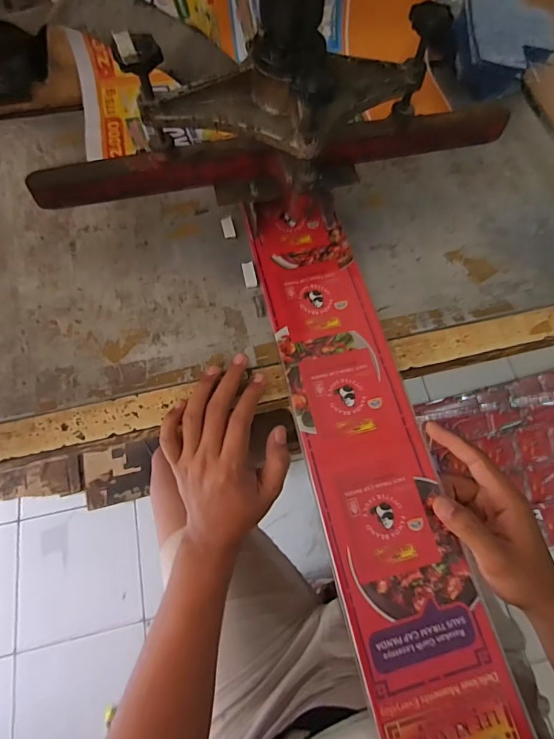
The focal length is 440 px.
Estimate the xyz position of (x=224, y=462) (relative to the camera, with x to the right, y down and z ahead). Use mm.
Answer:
(-44, 79, 382)

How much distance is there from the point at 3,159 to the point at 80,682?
117.9 cm

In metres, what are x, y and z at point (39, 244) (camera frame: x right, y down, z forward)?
(-0.256, -0.136, 0.473)

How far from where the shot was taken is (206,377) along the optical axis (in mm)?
411

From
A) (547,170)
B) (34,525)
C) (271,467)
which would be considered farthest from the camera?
(34,525)

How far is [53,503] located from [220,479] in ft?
3.480

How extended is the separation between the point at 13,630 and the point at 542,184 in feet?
4.771

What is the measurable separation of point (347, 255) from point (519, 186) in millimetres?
244

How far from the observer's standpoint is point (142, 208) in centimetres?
49.9

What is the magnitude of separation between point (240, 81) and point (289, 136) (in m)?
0.066

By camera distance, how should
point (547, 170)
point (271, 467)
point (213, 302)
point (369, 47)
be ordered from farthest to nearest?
1. point (369, 47)
2. point (547, 170)
3. point (213, 302)
4. point (271, 467)

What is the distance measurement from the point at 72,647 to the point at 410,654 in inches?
43.64

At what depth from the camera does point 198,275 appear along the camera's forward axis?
459 mm

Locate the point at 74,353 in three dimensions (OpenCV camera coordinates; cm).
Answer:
(-19.3, -1.7, 42.4)

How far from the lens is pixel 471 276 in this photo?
47.1cm

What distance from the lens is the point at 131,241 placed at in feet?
1.549

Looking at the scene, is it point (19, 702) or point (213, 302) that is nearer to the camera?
point (213, 302)

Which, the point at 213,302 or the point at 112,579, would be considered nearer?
the point at 213,302

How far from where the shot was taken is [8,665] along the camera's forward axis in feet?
3.676

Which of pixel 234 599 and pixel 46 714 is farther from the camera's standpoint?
pixel 46 714

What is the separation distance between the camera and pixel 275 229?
48.5cm

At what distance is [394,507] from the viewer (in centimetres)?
38.0

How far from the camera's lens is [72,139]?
1.762 ft
